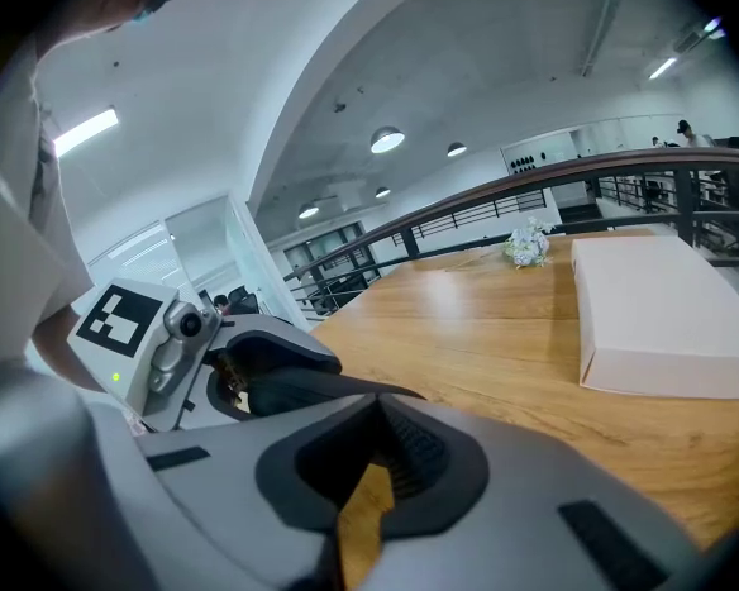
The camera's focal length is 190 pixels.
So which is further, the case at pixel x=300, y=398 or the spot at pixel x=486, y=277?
The spot at pixel x=486, y=277
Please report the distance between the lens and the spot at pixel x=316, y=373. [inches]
5.3 inches
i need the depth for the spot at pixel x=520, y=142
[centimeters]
339.8 centimeters
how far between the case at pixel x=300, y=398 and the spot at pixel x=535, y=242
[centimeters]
54.5 centimeters
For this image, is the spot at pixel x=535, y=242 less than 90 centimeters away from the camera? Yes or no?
Yes
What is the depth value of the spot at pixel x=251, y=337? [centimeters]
14.5 centimeters
